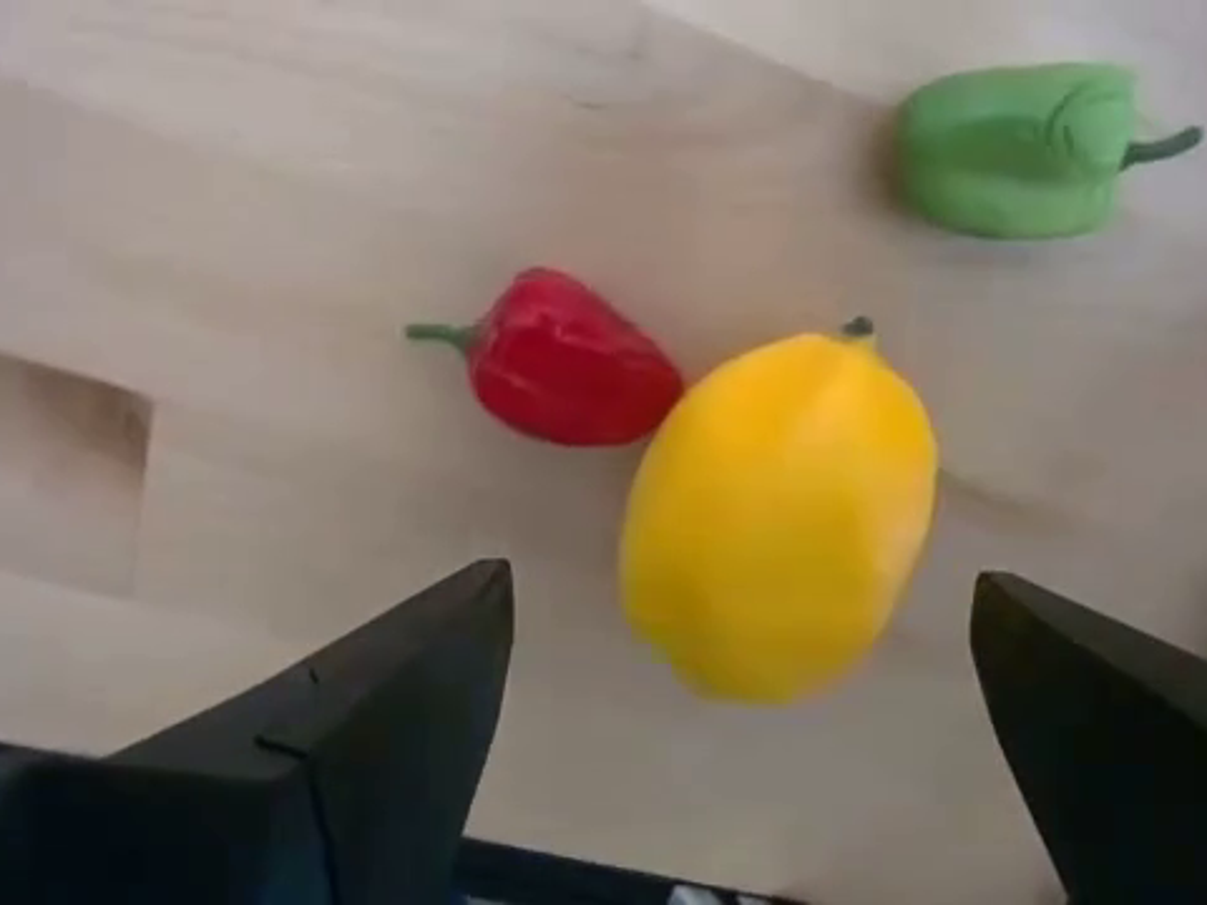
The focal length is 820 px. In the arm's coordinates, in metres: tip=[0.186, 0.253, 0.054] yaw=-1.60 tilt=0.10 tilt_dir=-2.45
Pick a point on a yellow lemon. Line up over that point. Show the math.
Yellow lemon: at (778, 514)
Going straight down, the gripper lands at: (742, 546)
Error right in the image ≈ 0.005 m
Error up in the image ≈ 0.005 m
Image right, in the arm's axes = (cos(yaw), sin(yaw)) = (cos(-1.60), sin(-1.60)) = (-0.029, -1.000)
Image up, in the arm's axes = (-sin(yaw), cos(yaw)) = (1.000, -0.029)
Move = error right × image right + error up × image up = 0.005 × (-0.029, -1.000) + 0.005 × (1.000, -0.029) = (0.005, -0.005) m
Goal = tip + move = (0.186, 0.253) + (0.005, -0.005) = (0.191, 0.248) m
Length of the move = √(0.005² + (-0.005)²) = 0.007 m
Lined up before moving (within 0.02 m)? 0.007 < 0.02, so yes
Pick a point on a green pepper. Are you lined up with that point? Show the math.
Green pepper: at (1022, 152)
Going straight down, the gripper lands at: (742, 546)
Error right in the image ≈ 0.044 m
Error up in the image ≈ 0.053 m
Image right, in the arm's axes = (cos(yaw), sin(yaw)) = (cos(-1.60), sin(-1.60)) = (-0.029, -1.000)
Image up, in the arm's axes = (-sin(yaw), cos(yaw)) = (1.000, -0.029)
Move = error right × image right + error up × image up = 0.044 × (-0.029, -1.000) + 0.053 × (1.000, -0.029) = (0.052, -0.046) m
Goal = tip + move = (0.186, 0.253) + (0.052, -0.046) = (0.238, 0.207) m
Length of the move = √(0.052² + (-0.046)²) = 0.069 m
Lined up (within 0.02 m)? 0.069 ≥ 0.02, so no
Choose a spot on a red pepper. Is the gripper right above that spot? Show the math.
Red pepper: at (551, 360)
Going straight down, the gripper lands at: (742, 546)
Error right in the image ≈ -0.029 m
Error up in the image ≈ 0.021 m
Image right, in the arm's axes = (cos(yaw), sin(yaw)) = (cos(-1.60), sin(-1.60)) = (-0.029, -1.000)
Image up, in the arm's axes = (-sin(yaw), cos(yaw)) = (1.000, -0.029)
Move = error right × image right + error up × image up = -0.029 × (-0.029, -1.000) + 0.021 × (1.000, -0.029) = (0.022, 0.028) m
Goal = tip + move = (0.186, 0.253) + (0.022, 0.028) = (0.208, 0.281) m
Length of the move = √(0.022² + 0.028²) = 0.036 m
Lined up (within 0.02 m)? 0.036 ≥ 0.02, so no
